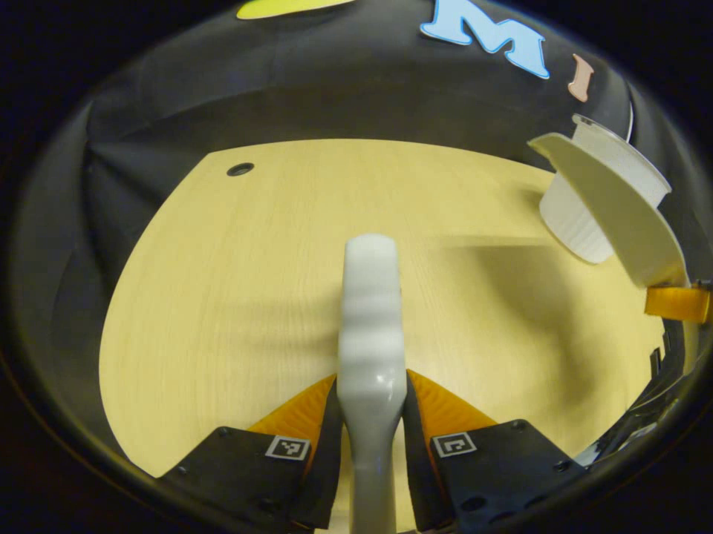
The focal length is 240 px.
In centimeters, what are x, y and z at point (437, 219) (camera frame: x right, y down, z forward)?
(11.3, -7.6, 30.9)

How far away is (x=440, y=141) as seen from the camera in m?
0.471

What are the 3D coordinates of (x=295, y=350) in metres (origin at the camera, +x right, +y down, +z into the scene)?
(-0.053, 0.081, 0.186)

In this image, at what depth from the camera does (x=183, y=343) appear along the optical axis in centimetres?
17.3

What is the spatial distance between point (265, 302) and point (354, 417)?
151mm

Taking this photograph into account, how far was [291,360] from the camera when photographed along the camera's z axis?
179 mm

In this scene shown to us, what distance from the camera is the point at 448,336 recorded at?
0.203 metres

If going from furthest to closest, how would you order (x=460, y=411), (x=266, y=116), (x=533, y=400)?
(x=266, y=116) → (x=533, y=400) → (x=460, y=411)

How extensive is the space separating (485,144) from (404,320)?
574 mm

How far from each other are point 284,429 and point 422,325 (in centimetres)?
16.6

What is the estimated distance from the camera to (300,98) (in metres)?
0.351

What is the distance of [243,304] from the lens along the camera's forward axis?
208 millimetres

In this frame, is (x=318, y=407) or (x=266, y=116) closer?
(x=318, y=407)

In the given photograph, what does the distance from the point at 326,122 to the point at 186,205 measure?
33.6 centimetres

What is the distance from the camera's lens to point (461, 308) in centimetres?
22.3

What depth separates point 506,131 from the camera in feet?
1.399

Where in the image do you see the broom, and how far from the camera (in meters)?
[371, 327], 0.120 meters

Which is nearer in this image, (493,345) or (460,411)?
(460,411)
